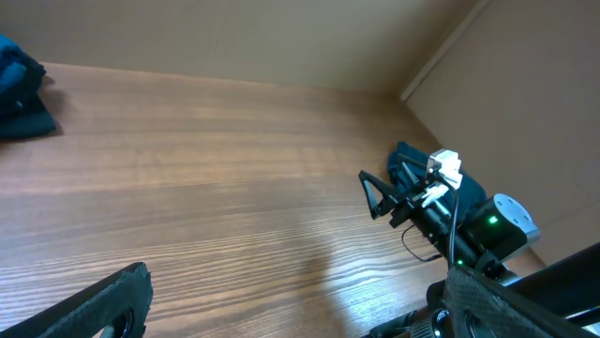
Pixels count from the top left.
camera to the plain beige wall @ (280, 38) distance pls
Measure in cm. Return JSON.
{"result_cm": 84}
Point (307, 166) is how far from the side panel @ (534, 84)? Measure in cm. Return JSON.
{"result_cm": 68}
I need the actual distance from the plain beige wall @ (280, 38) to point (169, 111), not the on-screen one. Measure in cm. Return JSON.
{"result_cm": 36}
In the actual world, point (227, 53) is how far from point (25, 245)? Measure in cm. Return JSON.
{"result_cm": 61}
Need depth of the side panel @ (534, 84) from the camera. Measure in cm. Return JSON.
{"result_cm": 83}
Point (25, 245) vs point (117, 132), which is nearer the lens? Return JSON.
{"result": "point (25, 245)"}
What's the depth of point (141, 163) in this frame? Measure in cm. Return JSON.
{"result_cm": 59}
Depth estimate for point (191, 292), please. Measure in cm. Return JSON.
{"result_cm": 46}
